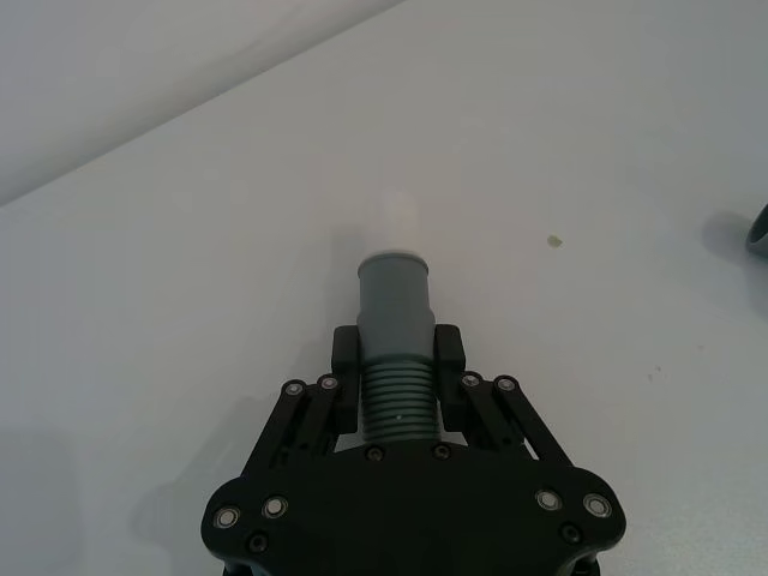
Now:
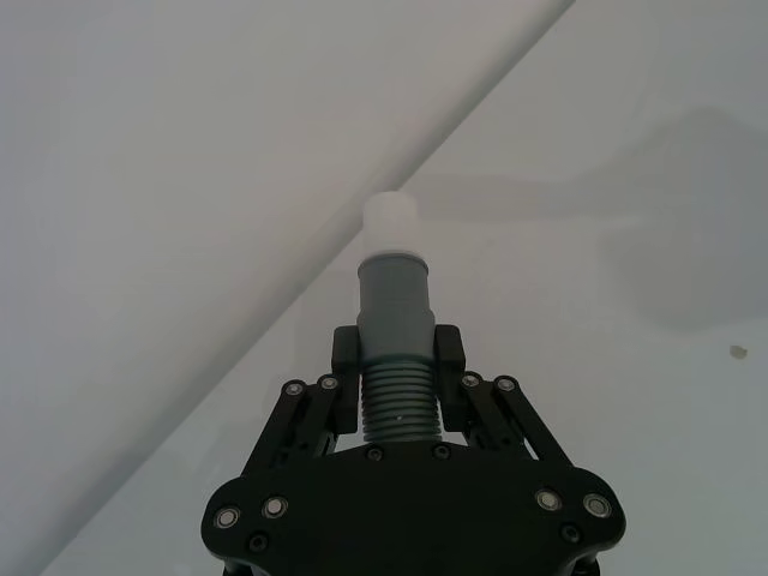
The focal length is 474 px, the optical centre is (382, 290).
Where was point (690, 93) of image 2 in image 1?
[582, 54]
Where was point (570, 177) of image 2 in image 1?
[456, 84]
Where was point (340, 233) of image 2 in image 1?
[222, 81]
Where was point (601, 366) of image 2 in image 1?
[434, 230]
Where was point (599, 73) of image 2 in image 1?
[509, 18]
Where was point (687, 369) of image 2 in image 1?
[511, 249]
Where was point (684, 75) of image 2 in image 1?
[581, 40]
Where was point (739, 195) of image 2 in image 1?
[599, 136]
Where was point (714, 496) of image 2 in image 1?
[502, 349]
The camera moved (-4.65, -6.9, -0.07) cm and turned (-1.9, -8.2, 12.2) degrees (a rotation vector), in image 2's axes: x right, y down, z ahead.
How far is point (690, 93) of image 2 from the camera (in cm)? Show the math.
In image 1: (582, 54)
Lens distortion: small
With the camera's turn undone = (582, 54) rotated by (1.9, 8.2, -12.2) degrees = (609, -31)
Parallax in y = -31 − 93 = -124 px
Pixels from centre = -31 − 290 = -321 px
Depth = (focal length × move down − pixels from centre × move ahead) ÷ parallax = (474 × (-6.9) − (-321) × (-0.07)) ÷ (-124) = (-3270.6 − 22.47) ÷ (-124) = -3293.07 ÷ (-124) = 26.6 cm
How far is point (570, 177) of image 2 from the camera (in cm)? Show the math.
In image 1: (456, 84)
Lens distortion: small
With the camera's turn undone = (456, 84) rotated by (1.9, 8.2, -12.2) degrees = (479, 40)
Parallax in y = 40 − 177 = -137 px
Pixels from centre = 40 − 290 = -250 px
Depth = (focal length × move down − pixels from centre × move ahead) ÷ parallax = (474 × (-6.9) − (-250) × (-0.07)) ÷ (-137) = (-3270.6 − 17.5) ÷ (-137) = -3288.1 ÷ (-137) = 24.0 cm
